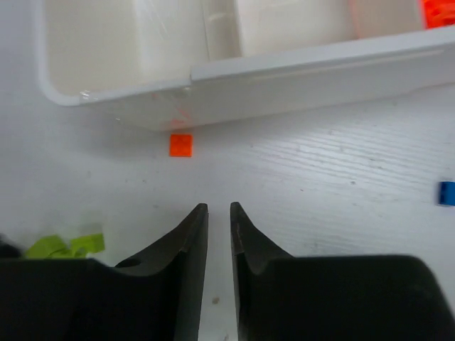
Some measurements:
Prompt: In this picture, how far from the camera is the orange lego at (180,147) in cm? Tell me briefly.
Response: About 20.6 cm from the camera.

Prompt: Horizontal alignment with the orange lego at (180,147) requires moving which way, left or right? Tell me briefly.
Response: Hmm, left.

